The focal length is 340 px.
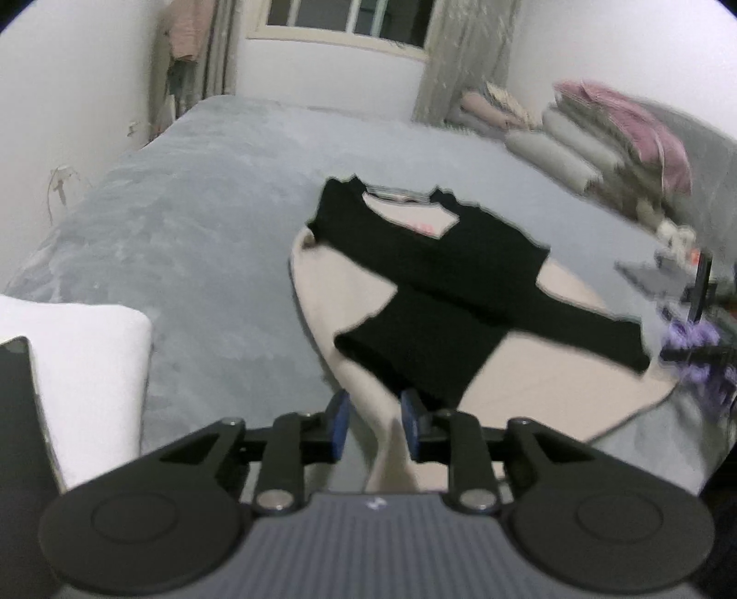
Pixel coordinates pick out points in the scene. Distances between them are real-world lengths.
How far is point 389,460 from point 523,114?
252.7 centimetres

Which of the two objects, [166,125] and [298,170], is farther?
[166,125]

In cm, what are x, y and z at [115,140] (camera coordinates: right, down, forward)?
(-144.6, -99.2, 129.6)

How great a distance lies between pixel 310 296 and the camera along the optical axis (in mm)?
289

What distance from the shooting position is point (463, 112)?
2218mm

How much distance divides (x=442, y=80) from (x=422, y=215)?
2.433m

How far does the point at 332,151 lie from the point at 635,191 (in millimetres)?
1194

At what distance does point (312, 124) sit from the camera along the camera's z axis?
3.121 ft

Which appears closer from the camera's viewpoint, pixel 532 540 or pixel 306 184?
pixel 532 540

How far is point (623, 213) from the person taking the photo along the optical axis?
3.635 ft

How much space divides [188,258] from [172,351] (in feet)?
0.412

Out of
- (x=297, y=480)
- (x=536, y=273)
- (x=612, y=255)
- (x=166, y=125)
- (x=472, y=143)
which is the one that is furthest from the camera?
(x=166, y=125)

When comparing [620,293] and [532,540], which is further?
[620,293]

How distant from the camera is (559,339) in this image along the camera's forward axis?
1.023 feet

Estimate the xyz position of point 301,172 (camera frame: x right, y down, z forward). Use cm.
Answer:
(-13.2, -25.7, 55.2)

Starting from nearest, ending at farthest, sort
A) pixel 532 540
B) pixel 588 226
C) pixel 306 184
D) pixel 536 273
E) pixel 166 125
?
1. pixel 532 540
2. pixel 536 273
3. pixel 306 184
4. pixel 588 226
5. pixel 166 125

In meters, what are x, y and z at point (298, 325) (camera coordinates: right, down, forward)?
(-0.060, 0.005, 0.261)

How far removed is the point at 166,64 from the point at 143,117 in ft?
1.334

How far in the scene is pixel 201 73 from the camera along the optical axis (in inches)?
64.97

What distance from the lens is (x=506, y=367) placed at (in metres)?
0.271

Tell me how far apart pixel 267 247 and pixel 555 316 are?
315mm

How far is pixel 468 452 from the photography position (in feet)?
0.266

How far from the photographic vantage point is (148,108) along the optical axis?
5.325ft
